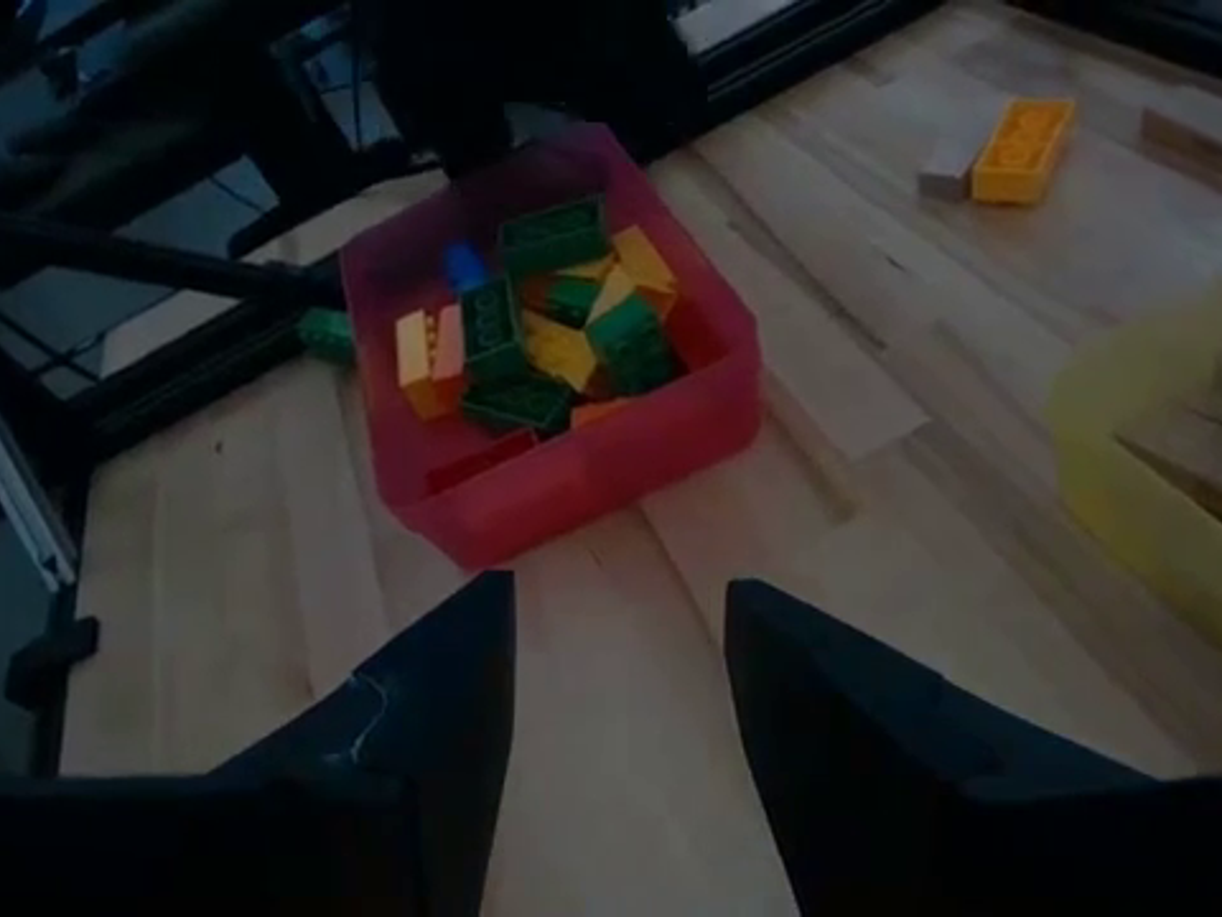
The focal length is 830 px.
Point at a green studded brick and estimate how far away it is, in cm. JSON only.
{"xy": [553, 240], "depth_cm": 47.7}
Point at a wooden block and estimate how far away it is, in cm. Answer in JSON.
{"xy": [1215, 131], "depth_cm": 40.2}
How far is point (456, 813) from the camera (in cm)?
7.2
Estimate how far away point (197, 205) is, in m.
0.88
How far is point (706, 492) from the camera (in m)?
0.39
